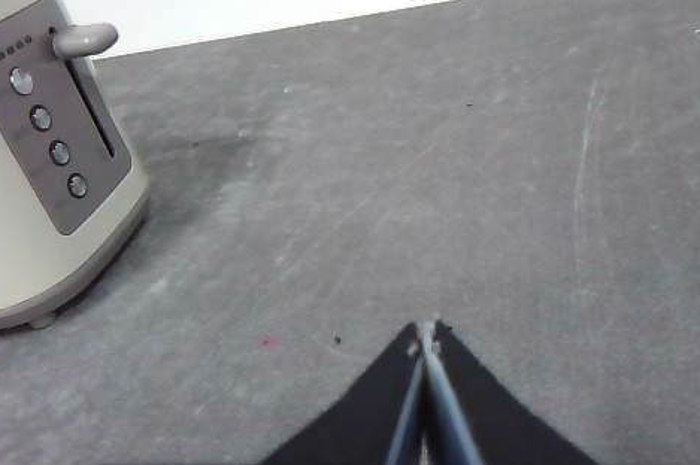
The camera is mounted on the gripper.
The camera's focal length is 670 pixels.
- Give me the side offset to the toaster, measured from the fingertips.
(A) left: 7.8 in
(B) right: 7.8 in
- (A)
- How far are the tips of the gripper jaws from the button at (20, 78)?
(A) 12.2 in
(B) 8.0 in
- (A)
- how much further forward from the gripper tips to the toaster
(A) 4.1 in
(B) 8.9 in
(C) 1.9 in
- (B)
